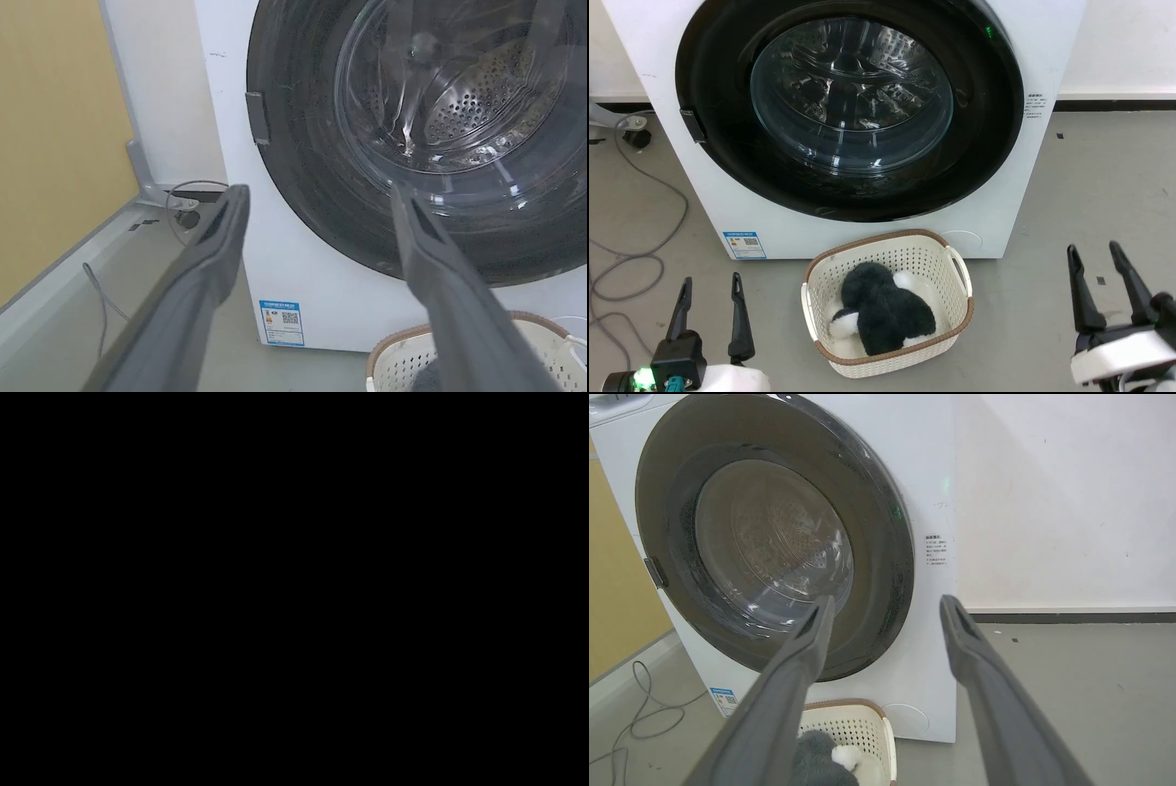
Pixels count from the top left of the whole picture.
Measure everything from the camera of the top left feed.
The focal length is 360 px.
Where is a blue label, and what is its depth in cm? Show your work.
Location: (282, 320)
Endpoints: (262, 325), (301, 321)
Span in pixels = √((301 - 262)² + (325 - 321)²) = 39 px
Actual span ≈ 7.2 cm
Depth = focal length × actual span / span in pixels = 360 × 7.2 / 39 = 66.5 cm
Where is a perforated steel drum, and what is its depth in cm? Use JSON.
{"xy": [477, 102], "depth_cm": 45.9}
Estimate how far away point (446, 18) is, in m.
0.402
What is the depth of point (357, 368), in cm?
63.5
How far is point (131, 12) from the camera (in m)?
0.948
